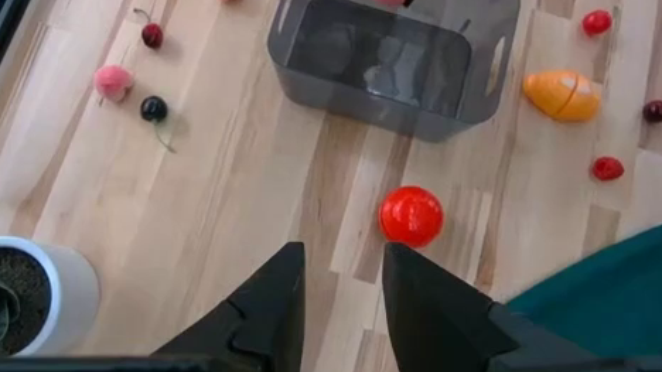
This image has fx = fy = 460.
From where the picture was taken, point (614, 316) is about 425 mm away.
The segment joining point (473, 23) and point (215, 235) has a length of 315 mm.
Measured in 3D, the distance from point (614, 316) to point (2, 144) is 587 mm.
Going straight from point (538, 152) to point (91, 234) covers 433 mm.
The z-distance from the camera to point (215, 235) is 415 mm.
